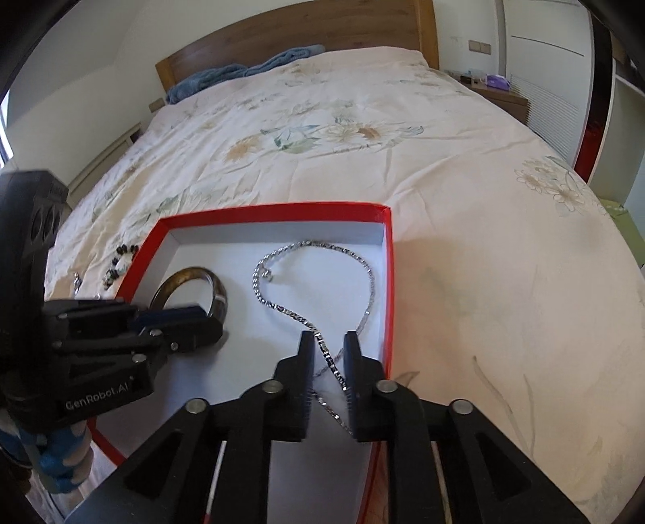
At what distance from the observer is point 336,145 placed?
0.288 meters

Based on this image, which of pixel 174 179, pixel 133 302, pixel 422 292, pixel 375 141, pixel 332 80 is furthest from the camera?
pixel 332 80

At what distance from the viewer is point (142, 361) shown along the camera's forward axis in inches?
3.09

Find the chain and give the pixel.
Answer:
[282,310]

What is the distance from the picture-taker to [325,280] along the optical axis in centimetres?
17.1

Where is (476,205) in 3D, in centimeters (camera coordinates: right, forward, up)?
(12.1, 17.2, 5.7)

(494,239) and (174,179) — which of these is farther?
(174,179)

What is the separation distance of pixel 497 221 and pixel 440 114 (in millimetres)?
298

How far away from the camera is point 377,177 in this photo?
216 mm

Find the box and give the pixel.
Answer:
(387,282)

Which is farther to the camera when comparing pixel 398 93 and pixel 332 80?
pixel 332 80

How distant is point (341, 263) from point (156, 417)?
7.15 inches

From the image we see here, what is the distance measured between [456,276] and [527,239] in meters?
0.076

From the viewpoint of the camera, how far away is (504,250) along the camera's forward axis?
144mm

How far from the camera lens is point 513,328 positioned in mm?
115

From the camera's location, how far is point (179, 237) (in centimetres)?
20.9

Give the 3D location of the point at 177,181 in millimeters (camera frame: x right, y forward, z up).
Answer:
(-256, 343, 158)

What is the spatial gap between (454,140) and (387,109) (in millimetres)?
176

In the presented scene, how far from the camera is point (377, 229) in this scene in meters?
0.161
